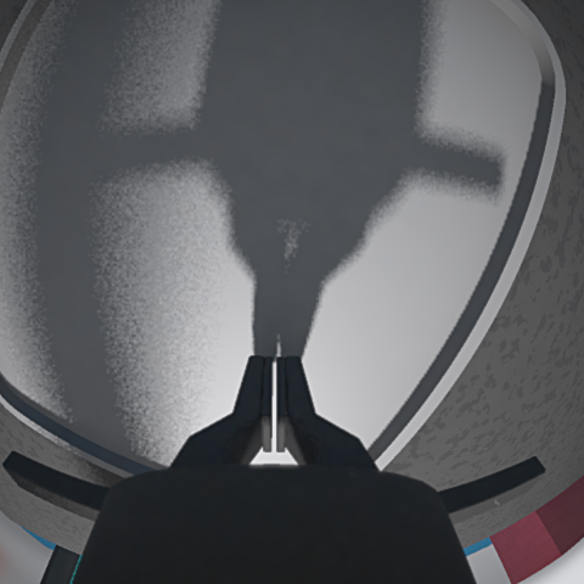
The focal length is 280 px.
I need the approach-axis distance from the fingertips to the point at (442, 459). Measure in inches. The point at (442, 459): 0.4 in.
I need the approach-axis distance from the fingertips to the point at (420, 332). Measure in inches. The point at (420, 332): 0.3 in.
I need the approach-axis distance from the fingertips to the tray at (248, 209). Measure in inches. The tray at (248, 209): 0.3 in.
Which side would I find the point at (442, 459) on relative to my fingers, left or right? Right, I think.
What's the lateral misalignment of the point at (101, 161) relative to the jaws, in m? 0.054 m to the left, roughly.
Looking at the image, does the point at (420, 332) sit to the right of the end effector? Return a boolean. True
